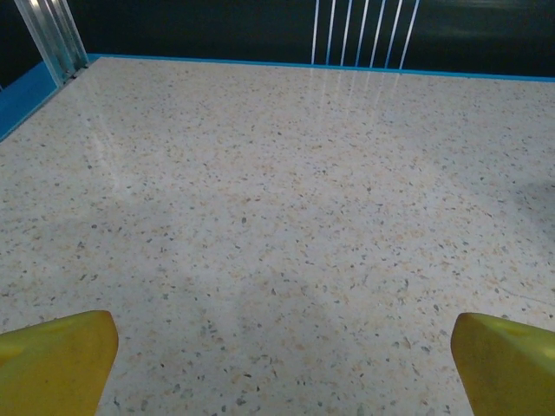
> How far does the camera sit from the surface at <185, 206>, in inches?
Roughly 9.3 in.
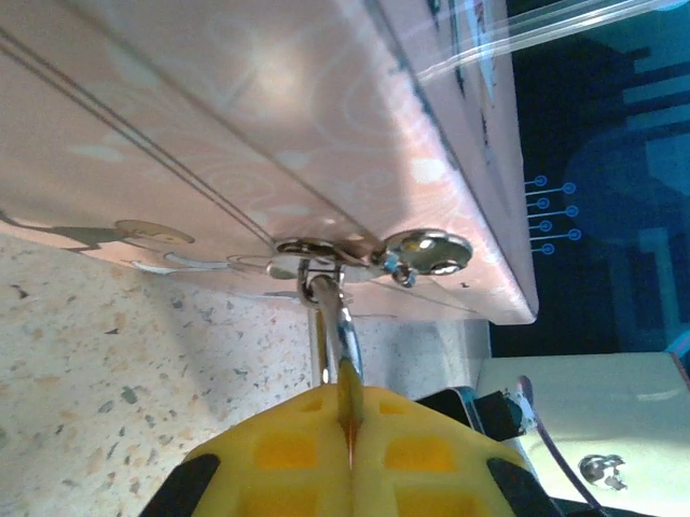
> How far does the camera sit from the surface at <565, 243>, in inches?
Roughly 25.2 in.
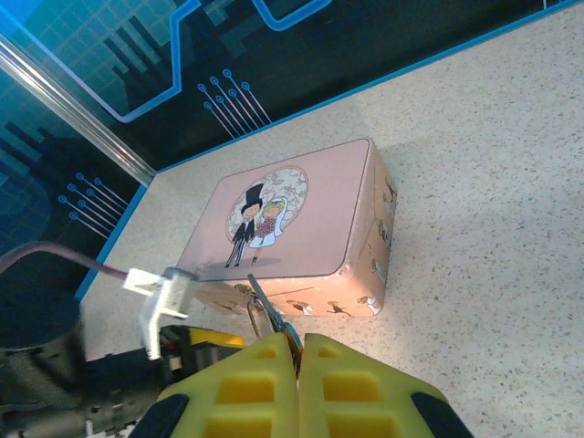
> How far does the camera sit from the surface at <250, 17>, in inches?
Roughly 24.3 in.
